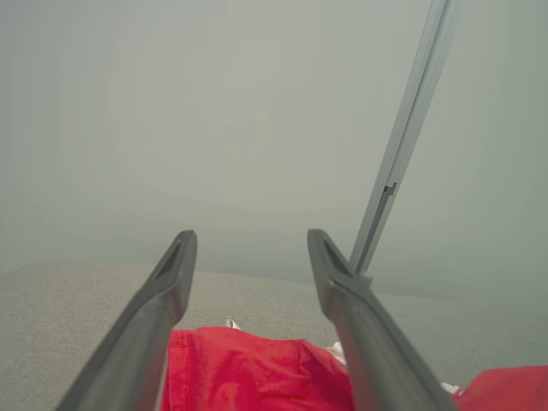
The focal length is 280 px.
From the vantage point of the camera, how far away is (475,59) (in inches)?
24.65

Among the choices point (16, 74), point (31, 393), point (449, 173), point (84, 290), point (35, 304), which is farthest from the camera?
point (449, 173)

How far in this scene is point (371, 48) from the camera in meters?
0.600

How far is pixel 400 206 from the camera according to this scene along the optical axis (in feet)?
2.415

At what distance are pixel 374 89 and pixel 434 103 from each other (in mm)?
149

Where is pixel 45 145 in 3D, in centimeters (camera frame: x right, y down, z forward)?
(-50.6, -13.5, 58.6)

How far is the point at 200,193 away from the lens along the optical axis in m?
0.661

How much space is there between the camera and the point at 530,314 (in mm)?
502

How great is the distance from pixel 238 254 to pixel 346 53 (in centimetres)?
52.2

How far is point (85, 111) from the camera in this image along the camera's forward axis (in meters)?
0.575

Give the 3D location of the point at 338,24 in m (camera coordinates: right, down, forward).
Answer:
(0.129, -0.366, 0.579)

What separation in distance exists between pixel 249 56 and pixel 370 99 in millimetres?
279

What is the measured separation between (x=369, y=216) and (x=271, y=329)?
48.7 cm

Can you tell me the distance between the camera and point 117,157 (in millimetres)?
614

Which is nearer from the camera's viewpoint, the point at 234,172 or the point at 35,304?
the point at 35,304

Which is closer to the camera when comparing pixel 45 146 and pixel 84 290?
pixel 84 290

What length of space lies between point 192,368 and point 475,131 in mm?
779

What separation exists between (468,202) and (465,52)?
0.358m

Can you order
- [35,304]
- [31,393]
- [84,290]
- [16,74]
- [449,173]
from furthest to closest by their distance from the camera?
[449,173]
[16,74]
[84,290]
[35,304]
[31,393]

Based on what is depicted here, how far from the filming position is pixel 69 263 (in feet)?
1.330

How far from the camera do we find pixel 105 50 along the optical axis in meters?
0.545

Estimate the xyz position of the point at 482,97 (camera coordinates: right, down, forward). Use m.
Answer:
(0.474, -0.247, 0.657)

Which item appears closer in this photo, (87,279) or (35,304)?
(35,304)
